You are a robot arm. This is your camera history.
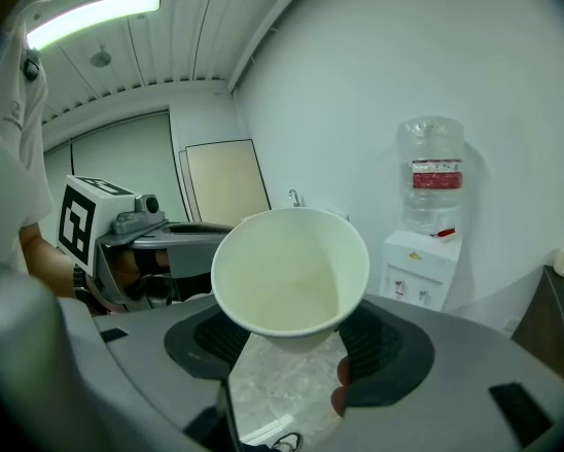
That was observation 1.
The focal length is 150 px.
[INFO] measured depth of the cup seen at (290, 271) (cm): 10.0
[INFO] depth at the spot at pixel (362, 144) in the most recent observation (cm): 76.8
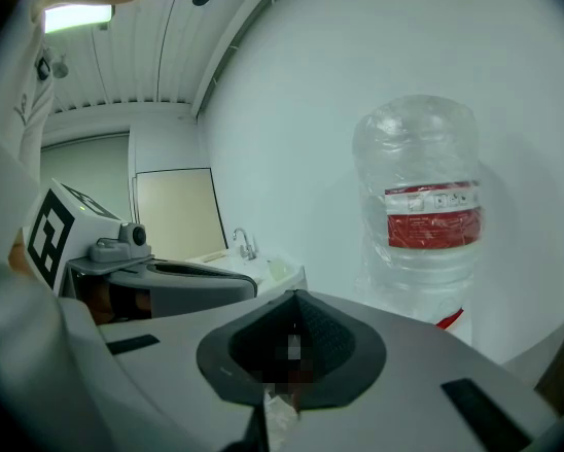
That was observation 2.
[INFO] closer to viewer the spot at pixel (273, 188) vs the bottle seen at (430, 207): bottle seen at (430, 207)
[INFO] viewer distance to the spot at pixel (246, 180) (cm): 111.7
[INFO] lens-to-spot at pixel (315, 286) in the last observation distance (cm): 78.1
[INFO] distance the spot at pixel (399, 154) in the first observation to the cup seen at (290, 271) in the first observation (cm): 65.2
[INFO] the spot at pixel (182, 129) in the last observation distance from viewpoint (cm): 181.4
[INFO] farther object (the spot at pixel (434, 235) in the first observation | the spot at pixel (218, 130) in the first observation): spot at pixel (218, 130) in the first observation
